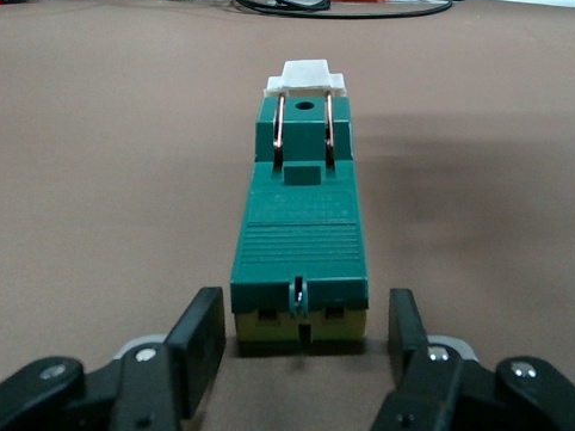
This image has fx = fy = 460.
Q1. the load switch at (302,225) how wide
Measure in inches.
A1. About 1.7 in.

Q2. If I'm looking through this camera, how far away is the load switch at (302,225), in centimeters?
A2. About 16.4 cm.

